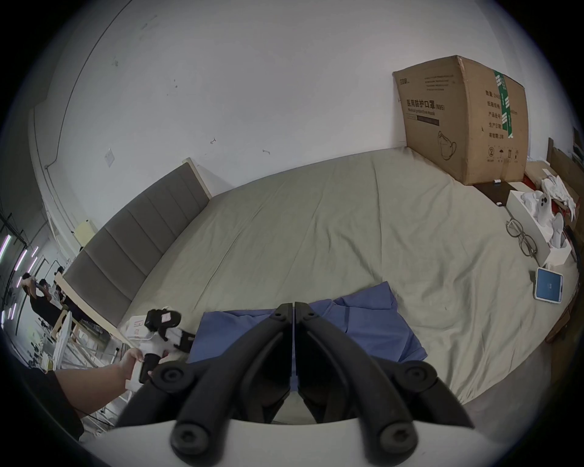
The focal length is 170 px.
For the log: distance between pixel (148, 159) and pixel (162, 190)?
(1) 108 mm (2) 721 mm (3) 203 mm (4) 383 mm
Answer: 2
Please tell me the depth of pixel (331, 122) as seen from the camera.
(1) 888 mm (2) 506 mm
Answer: 1
Pixel (171, 150) is less than 500 mm from camera, true?
(1) Yes (2) No
Answer: 2
Work out whether pixel (212, 287) or pixel (148, 159) is the more distant one.
(1) pixel (148, 159) (2) pixel (212, 287)
Answer: 1
Tell me the distance from the camera to pixel (298, 160).
(1) 492 mm (2) 1079 mm
Answer: 2
What's the range from the camera to pixel (249, 214)?
(1) 1653 mm (2) 760 mm (3) 1121 mm (4) 2437 mm
Answer: 2
Work out how far pixel (162, 190) is from the camera's viewpoint.
(1) 1507 mm (2) 857 mm
Answer: 2
Distance between pixel (331, 122) and pixel (171, 150) please
(1) 808 mm (2) 1237 mm (3) 528 mm
Answer: 2
